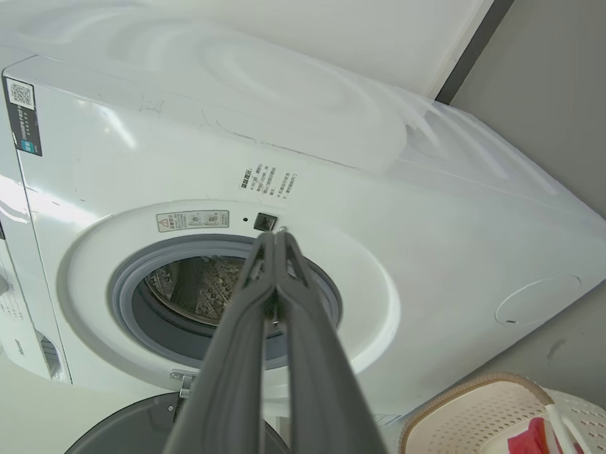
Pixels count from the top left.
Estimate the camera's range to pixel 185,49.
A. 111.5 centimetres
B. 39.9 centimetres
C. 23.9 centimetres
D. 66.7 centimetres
B. 39.9 centimetres

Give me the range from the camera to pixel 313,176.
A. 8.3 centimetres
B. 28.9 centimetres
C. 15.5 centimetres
B. 28.9 centimetres

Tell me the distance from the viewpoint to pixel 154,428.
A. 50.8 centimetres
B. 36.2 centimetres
A. 50.8 centimetres

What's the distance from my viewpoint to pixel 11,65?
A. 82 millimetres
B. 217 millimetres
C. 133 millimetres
B. 217 millimetres

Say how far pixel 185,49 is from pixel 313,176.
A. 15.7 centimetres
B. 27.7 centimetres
B. 27.7 centimetres

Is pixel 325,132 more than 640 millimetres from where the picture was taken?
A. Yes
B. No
B. No

